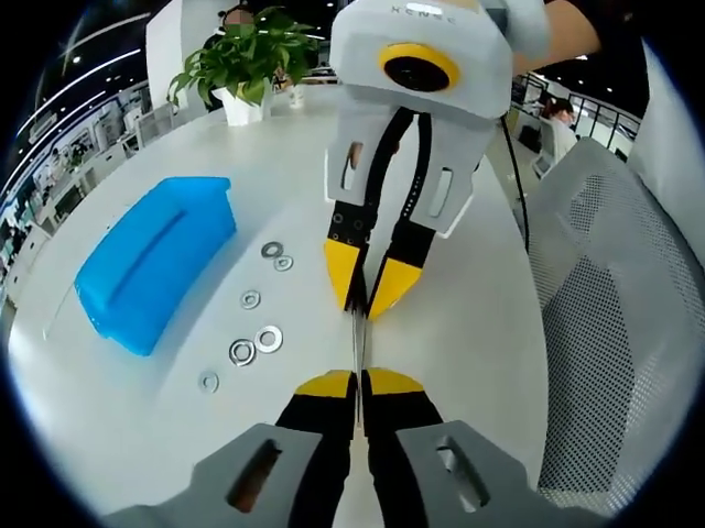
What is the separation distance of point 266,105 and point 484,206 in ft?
1.955

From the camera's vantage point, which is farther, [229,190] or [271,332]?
[229,190]

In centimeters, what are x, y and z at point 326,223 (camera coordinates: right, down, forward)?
(-2.9, -3.9, 21.5)

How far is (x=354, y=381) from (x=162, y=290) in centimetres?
15.1

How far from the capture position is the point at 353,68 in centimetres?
6.8

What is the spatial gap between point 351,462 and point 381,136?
0.569 ft

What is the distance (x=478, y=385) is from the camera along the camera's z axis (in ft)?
0.394

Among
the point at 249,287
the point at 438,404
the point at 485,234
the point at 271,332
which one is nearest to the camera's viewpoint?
the point at 438,404

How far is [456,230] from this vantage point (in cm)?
21.8

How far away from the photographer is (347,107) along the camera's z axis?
10.3cm

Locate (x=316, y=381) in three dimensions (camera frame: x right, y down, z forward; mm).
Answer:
(-18, 52, 94)

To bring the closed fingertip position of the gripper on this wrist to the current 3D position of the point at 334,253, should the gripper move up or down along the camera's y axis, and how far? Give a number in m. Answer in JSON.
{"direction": "up", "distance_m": 0.065}

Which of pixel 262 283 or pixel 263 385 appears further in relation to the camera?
pixel 262 283

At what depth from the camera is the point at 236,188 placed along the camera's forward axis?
0.261 metres

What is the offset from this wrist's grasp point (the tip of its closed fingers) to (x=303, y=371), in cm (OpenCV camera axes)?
(-3.6, 0.5, 1.1)

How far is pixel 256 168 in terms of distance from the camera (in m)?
0.298

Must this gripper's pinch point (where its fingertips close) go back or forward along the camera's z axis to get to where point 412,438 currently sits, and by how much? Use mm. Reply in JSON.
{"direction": "back", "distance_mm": 65}

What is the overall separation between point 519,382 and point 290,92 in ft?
2.729

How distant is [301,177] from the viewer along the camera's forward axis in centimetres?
27.7

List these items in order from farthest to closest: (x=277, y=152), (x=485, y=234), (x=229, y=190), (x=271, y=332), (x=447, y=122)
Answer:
(x=277, y=152) → (x=229, y=190) → (x=485, y=234) → (x=271, y=332) → (x=447, y=122)

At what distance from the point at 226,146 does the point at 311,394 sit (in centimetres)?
49.2

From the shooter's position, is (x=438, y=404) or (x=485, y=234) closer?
(x=438, y=404)

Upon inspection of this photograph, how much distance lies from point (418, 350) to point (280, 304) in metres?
0.098

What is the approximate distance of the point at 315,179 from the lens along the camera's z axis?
27.2 cm

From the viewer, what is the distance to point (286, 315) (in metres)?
0.151

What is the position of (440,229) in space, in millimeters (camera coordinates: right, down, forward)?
(43, -19, 115)

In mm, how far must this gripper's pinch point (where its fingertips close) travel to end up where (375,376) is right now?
19
